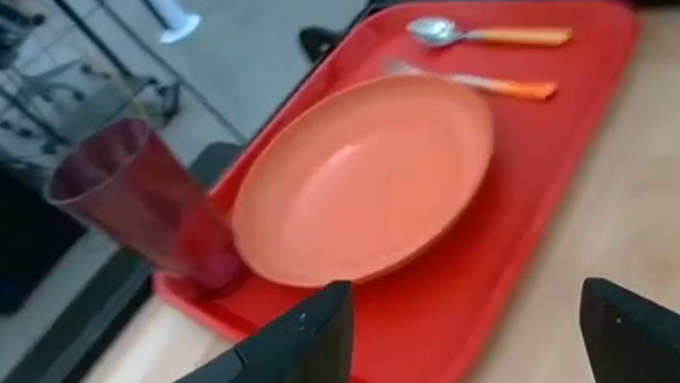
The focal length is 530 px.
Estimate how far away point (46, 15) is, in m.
3.050
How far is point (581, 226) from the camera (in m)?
0.392
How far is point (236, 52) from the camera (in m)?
3.114
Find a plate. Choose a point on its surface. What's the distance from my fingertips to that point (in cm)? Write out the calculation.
Where the fingertips would meet: at (468, 310), depth ≈ 11.0 cm
Plate: at (364, 182), depth ≈ 50.4 cm
Forward = object depth - fingertip depth = 50.4 - 11.0 = 39.4 cm
Right of the fingertips ≈ -6.3 cm
Down from the fingertips ≈ -5.3 cm
Distance = √(forward² + right² + down²) = √(39.4² + (-6.3)² + (-5.3)²) = 40.3 cm
